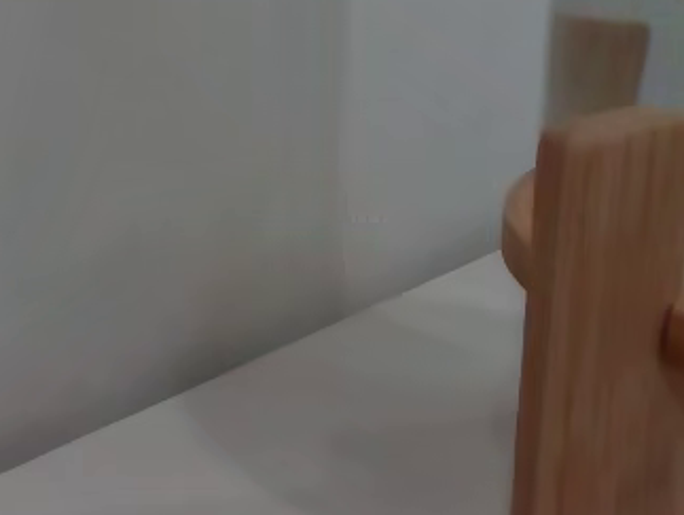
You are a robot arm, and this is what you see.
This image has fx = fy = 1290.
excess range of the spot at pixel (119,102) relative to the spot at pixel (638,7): 12 cm
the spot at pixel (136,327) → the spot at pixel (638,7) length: 22 cm
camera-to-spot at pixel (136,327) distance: 44 cm
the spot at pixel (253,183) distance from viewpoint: 47 cm
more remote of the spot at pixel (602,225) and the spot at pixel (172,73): the spot at pixel (172,73)
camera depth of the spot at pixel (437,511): 39 cm
